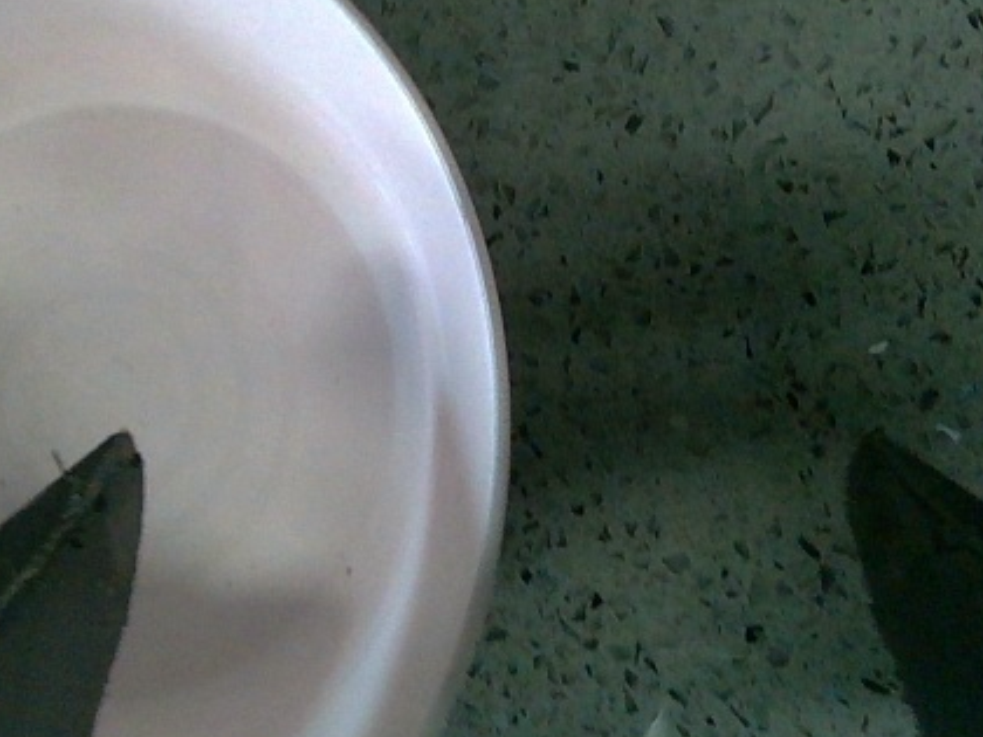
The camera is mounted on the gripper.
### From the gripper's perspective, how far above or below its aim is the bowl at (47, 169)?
13 mm up.

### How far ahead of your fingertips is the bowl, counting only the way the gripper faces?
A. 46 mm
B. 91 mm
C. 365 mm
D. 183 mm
A.

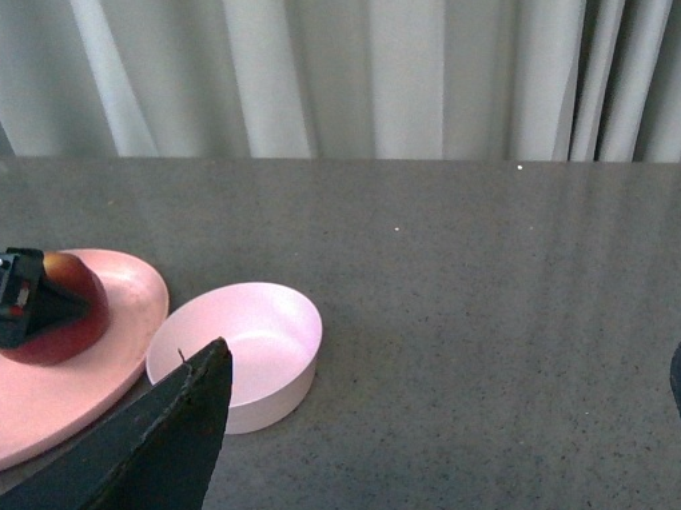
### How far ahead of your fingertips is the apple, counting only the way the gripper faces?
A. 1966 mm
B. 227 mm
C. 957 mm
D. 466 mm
B.

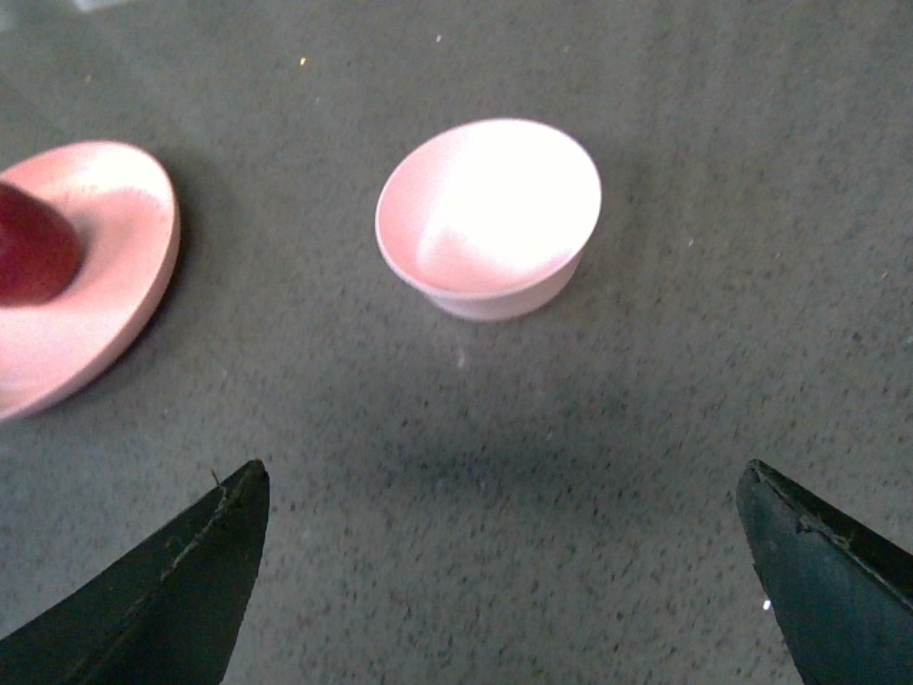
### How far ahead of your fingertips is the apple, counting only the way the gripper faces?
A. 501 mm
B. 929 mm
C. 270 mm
C.

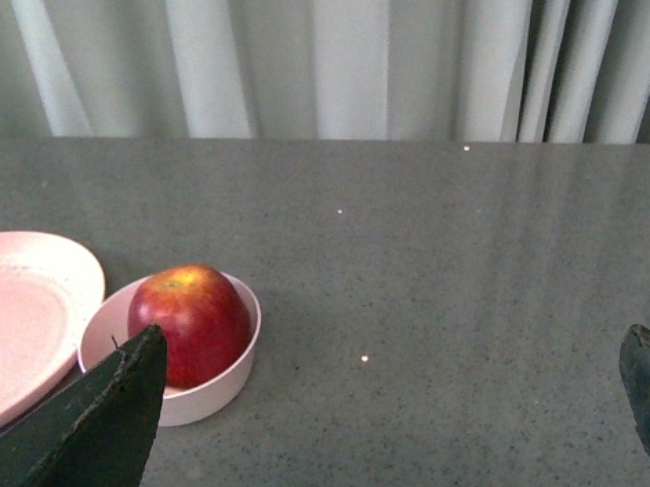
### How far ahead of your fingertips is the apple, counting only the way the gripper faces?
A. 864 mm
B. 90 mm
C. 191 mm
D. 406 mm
C.

